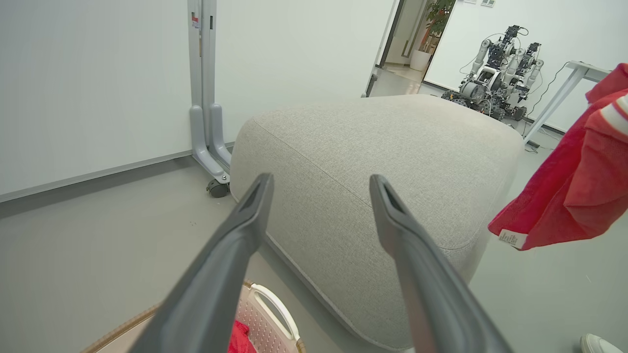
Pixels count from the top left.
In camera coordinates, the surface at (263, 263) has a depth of 24.2 inches.
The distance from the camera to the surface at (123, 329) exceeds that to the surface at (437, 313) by 10.1 inches.
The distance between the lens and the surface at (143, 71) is 24.2 inches.
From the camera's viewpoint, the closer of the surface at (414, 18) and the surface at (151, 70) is the surface at (151, 70).
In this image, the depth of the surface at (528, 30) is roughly 103.8 inches.
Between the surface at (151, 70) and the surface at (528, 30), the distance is 149.5 inches.
